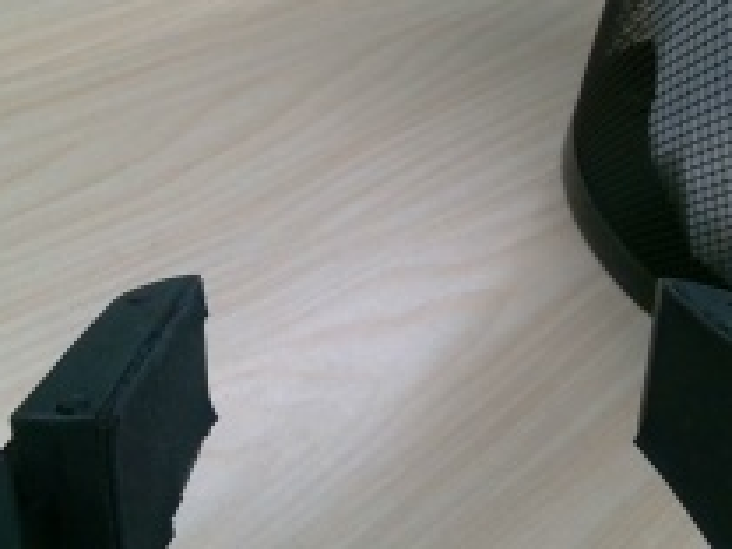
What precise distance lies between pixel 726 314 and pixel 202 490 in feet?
0.490

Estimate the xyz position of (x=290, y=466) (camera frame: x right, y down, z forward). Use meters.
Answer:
(-0.021, 0.052, 0.206)

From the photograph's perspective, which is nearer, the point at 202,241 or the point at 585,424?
the point at 585,424

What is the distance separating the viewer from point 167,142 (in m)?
0.284

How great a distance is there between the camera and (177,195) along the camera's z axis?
0.267m

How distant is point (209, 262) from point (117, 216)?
0.121ft

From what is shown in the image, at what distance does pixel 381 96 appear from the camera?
0.316 meters

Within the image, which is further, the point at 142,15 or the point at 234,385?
the point at 142,15

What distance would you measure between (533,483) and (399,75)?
0.613 ft

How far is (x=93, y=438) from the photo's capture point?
6.9cm

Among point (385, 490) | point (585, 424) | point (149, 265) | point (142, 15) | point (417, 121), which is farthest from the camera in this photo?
point (142, 15)

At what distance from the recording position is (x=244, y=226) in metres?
0.261

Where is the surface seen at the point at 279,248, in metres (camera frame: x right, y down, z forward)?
(-0.029, -0.009, 0.256)

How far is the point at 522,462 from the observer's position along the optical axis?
0.215 meters

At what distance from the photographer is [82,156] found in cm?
27.4

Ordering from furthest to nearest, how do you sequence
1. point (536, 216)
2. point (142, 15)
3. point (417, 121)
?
point (142, 15)
point (417, 121)
point (536, 216)

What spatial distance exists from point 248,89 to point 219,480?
169 millimetres

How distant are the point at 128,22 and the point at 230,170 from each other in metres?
0.103

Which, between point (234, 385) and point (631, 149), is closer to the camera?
point (234, 385)

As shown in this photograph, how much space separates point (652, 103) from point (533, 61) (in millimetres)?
117

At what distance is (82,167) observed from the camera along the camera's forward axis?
271 millimetres

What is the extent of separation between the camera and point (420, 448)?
8.45 inches

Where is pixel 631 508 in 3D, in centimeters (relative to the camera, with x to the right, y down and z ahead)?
(7.4, 6.5, 21.0)
